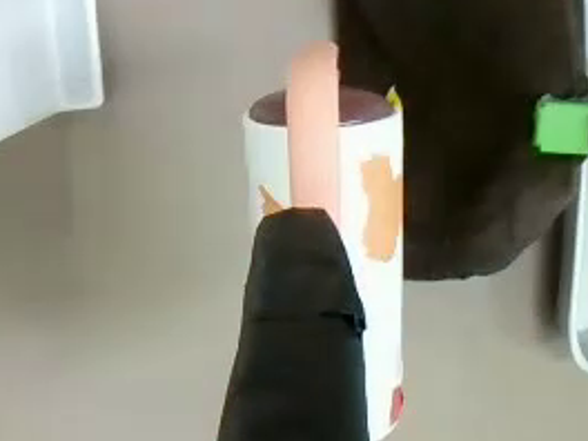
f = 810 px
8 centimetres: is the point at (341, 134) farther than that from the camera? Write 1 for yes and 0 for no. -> 1
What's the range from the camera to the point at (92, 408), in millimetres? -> 366 millimetres or so.
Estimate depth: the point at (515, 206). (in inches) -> Roughly 14.9 inches from the viewpoint.
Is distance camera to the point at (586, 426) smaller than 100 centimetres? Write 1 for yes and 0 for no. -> 1
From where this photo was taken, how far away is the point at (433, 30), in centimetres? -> The camera is 38.1 centimetres from the point at (433, 30).
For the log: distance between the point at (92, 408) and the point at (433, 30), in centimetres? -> They're about 24.3 centimetres apart.
